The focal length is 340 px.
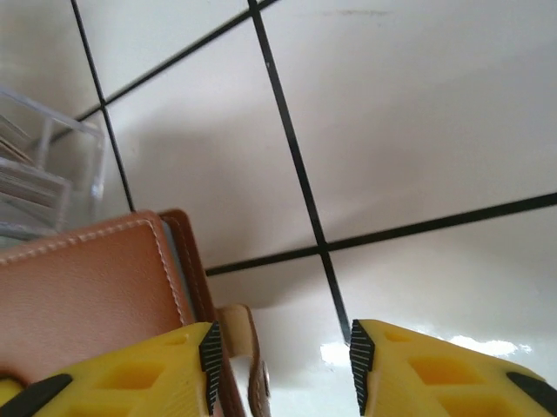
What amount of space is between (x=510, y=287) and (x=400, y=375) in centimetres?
7.1

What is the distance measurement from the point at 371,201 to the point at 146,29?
0.439 ft

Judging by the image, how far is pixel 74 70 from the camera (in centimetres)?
19.0

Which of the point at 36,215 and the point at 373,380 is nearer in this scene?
the point at 373,380

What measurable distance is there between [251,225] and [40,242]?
0.077 metres

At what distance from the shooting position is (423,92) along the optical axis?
114 mm

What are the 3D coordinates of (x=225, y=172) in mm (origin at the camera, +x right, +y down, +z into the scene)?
(-23, -18, 154)

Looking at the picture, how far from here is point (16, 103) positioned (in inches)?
8.59

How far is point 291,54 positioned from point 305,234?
0.234 ft

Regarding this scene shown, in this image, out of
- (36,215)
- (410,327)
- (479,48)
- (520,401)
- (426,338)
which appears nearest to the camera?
(520,401)

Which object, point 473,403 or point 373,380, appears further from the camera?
point 373,380

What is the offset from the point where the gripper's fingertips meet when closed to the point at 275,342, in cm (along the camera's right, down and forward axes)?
(-0.3, 2.4, 6.0)

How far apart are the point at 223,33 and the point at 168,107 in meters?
0.043

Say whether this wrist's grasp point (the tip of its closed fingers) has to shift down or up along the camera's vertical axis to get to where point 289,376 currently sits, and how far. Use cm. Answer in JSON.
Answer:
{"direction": "down", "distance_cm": 3.9}

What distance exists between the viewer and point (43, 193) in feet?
0.586

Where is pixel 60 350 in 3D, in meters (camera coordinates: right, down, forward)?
(-0.072, 0.046, 0.113)

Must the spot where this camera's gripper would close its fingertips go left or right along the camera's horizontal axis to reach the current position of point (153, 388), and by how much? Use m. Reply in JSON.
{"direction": "left", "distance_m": 0.024}

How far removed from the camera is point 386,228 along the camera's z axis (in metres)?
0.125

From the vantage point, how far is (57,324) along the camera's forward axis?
112 mm

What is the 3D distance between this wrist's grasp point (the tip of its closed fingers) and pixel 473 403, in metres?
0.047

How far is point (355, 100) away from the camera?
0.408 ft

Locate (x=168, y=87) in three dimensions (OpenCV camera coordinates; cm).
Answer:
(-5.2, -5.9, 16.2)

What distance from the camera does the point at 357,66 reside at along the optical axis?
122mm

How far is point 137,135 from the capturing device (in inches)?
6.88

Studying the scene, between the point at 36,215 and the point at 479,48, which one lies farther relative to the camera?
the point at 36,215

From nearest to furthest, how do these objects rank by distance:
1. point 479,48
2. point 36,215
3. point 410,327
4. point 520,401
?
point 520,401 < point 479,48 < point 410,327 < point 36,215

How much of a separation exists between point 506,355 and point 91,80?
22.5cm
